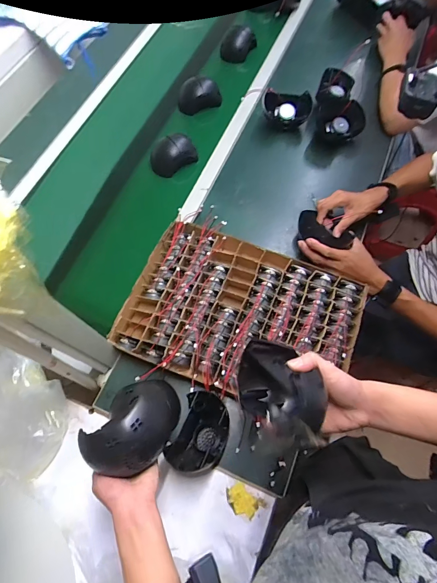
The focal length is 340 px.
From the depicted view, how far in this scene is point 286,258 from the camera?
2.393 feet

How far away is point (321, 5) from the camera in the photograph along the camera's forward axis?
117.4 cm

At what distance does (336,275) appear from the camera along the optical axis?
2.356 feet

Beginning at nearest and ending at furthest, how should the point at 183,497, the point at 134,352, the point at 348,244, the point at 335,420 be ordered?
the point at 335,420
the point at 183,497
the point at 134,352
the point at 348,244

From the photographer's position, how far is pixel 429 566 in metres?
0.239

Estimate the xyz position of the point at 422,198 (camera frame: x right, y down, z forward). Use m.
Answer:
(0.731, -0.333, 1.213)

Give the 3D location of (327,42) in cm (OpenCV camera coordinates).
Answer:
(36.4, -82.7, 112.6)

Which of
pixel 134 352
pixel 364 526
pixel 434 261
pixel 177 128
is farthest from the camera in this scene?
pixel 177 128

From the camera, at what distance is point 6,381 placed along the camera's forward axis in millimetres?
614

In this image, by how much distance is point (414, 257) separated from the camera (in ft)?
3.074

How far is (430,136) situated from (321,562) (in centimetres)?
124.6

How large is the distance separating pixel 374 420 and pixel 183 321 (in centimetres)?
39.5

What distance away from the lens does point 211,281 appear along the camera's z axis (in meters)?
0.719

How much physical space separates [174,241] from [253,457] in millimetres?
466

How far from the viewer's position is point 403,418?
0.398m

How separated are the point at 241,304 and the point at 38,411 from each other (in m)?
0.420

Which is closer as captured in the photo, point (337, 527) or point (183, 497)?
point (337, 527)

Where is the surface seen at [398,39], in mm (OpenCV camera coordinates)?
(524, -732, 986)

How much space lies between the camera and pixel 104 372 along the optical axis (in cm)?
68.9

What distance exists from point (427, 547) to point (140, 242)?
3.111 feet

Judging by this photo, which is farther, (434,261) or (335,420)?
(434,261)

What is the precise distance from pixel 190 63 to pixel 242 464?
1.199m

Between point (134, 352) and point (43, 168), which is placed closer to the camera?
point (134, 352)
